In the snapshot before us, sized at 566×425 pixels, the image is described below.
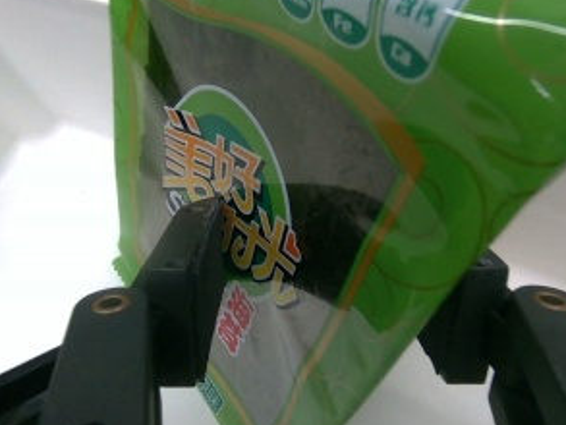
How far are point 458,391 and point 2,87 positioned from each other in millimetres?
217

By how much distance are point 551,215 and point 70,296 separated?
0.179 metres

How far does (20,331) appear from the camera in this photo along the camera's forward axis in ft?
0.555

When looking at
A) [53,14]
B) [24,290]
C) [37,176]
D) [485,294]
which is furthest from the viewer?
[37,176]

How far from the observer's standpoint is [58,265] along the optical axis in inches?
7.05

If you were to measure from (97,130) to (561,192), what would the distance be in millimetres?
188

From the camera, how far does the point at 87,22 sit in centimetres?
13.4

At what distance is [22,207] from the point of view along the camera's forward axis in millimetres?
192

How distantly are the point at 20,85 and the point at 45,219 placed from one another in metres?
0.059

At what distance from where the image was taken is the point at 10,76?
0.176 metres

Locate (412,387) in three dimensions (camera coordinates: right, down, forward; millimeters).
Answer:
(46, 62, 147)

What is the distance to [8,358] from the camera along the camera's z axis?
0.541 feet

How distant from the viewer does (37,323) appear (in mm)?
170

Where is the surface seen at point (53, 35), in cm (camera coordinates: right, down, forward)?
(-8.1, -6.2, 14.8)

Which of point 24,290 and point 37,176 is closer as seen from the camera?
point 24,290

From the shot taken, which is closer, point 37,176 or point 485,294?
point 485,294

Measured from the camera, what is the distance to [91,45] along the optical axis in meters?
0.144

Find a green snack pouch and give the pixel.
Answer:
(310,180)
